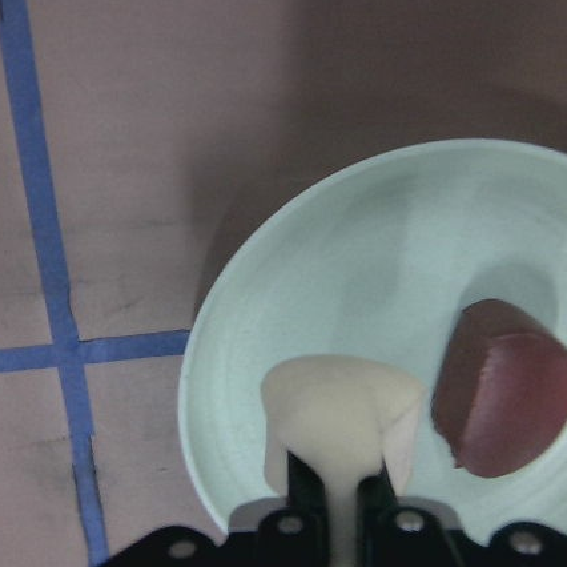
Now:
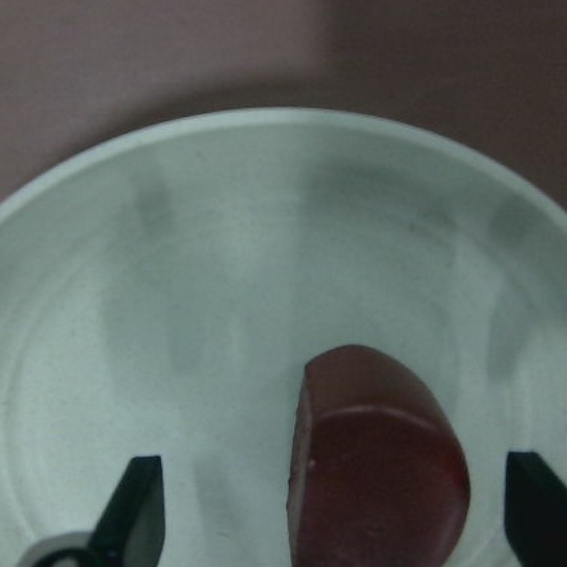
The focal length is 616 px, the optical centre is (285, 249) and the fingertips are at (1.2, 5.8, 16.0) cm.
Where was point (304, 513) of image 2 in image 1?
[472, 405]
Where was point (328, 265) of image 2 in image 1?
[478, 243]
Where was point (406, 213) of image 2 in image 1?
[536, 209]
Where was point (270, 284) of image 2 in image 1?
[438, 255]
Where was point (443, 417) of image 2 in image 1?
[561, 345]
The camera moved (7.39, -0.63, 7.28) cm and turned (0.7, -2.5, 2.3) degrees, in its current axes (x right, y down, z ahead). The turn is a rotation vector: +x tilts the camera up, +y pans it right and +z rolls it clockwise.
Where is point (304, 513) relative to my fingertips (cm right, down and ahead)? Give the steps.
Same point in image 1: (472, 405)
Lens distortion: small
Corrected for the turn = (472, 405) rotated by (-0.7, 2.5, -2.3) degrees = (509, 407)
Disparity in x = 509 - 304 = 205 px
Pixels from centre = 509 - 285 = 224 px
Depth = (focal length * move right - pixels from centre * move ahead) / disparity = (616 * 7.39 - 224 * 7.28) / 205 = (4552.24 - 1630.72) / 205 = 2921.52 / 205 = 14.3 cm
Right of the camera = (x - centre x) * depth / focal length = (304 - 285) * 14.3 / 616 = 0.4 cm
Down from the camera = (y - centre y) * depth / focal length = (513 - 249) * 14.3 / 616 = 6.1 cm
From the fingertips = (right, down, depth) - fingertips = (0.4, 6.1, 14.3) - (1.2, 5.8, 16.0) = (-0.8, 0.3, -1.7) cm
Would closing now pinch that exact spot? yes
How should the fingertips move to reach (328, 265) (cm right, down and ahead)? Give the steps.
Same point in image 1: (478, 243)
Lens distortion: small
Corrected for the turn = (478, 243) rotated by (-0.7, 2.5, -2.3) degrees = (508, 242)
Disparity in x = 508 - 328 = 180 px
Pixels from centre = 508 - 285 = 223 px
Depth = (focal length * move right - pixels from centre * move ahead) / disparity = (616 * 7.39 - 223 * 7.28) / 180 = (4552.24 - 1623.44) / 180 = 2928.8 / 180 = 16.3 cm
Right of the camera = (x - centre x) * depth / focal length = (328 - 285) * 16.3 / 616 = 1.1 cm
Down from the camera = (y - centre y) * depth / focal length = (265 - 249) * 16.3 / 616 = 0.4 cm
From the fingertips = (right, down, depth) - fingertips = (1.1, 0.4, 16.3) - (1.2, 5.8, 16.0) = (-0.1, -5.4, 0.3) cm
Would closing now pinch that exact spot? no
